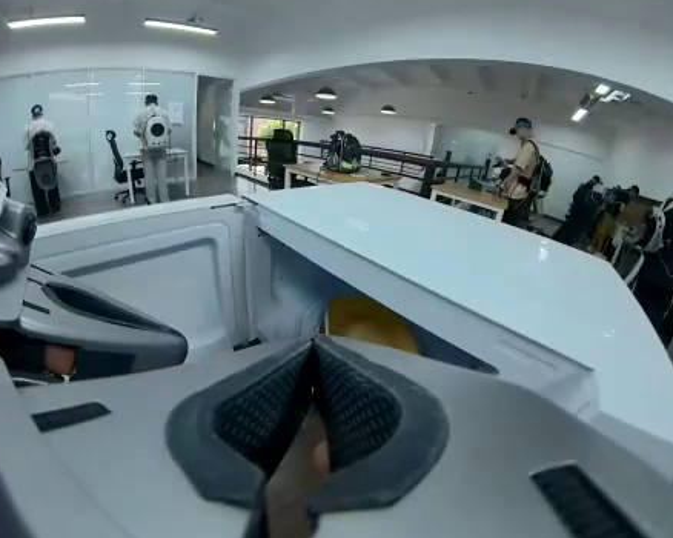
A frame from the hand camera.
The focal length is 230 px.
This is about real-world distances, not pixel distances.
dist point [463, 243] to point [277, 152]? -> approx. 3.207 metres
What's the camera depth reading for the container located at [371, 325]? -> approx. 0.379 metres
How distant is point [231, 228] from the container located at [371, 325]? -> approx. 0.259 metres
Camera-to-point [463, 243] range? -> approx. 0.216 metres
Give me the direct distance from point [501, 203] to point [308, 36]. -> approx. 3.637 metres
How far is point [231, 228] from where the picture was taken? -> approx. 0.255 metres
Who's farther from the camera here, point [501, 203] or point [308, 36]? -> point [308, 36]
